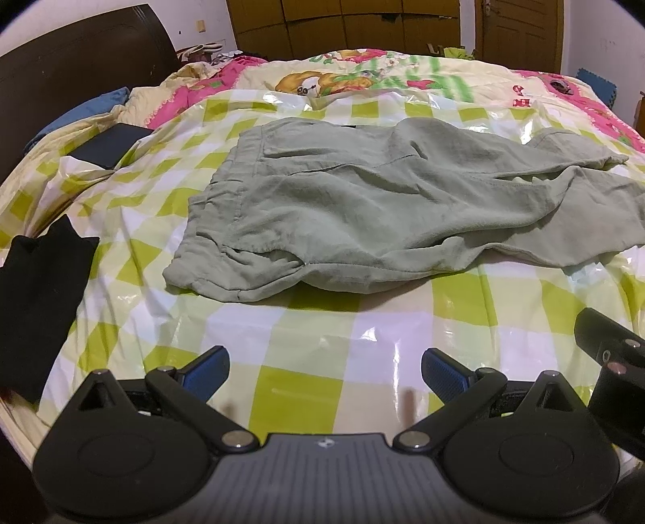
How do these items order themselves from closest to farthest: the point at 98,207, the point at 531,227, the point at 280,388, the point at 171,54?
the point at 280,388 → the point at 531,227 → the point at 98,207 → the point at 171,54

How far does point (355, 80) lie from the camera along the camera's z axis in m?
0.614

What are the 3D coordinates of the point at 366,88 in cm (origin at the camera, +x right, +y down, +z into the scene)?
(8.6, -44.0, 58.0)

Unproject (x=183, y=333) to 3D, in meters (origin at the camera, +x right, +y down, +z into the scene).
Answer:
(-0.118, 0.043, 0.224)

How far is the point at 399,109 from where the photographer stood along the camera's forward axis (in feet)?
1.613

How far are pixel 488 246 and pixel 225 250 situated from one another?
0.244m

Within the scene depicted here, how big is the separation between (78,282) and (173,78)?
1089 mm

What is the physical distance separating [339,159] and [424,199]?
0.370 feet

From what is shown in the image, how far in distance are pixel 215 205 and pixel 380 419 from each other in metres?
0.264

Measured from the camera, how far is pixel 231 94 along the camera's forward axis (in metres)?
0.548

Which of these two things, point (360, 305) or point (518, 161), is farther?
point (518, 161)

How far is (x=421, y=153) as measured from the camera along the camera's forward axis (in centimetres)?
33.1

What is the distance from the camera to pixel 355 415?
17.0 cm

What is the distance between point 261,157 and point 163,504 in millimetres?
408

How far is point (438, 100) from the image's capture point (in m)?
0.505

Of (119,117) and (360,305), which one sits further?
(119,117)

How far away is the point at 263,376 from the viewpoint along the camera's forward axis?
0.192m

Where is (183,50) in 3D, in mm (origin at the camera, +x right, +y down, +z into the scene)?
(-787, -1253, 1130)

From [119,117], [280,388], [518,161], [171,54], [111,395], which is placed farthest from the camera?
[171,54]

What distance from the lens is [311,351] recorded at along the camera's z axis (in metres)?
0.204

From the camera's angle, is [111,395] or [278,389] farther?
[278,389]

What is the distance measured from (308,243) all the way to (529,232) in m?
0.222

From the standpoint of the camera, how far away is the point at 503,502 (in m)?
0.035
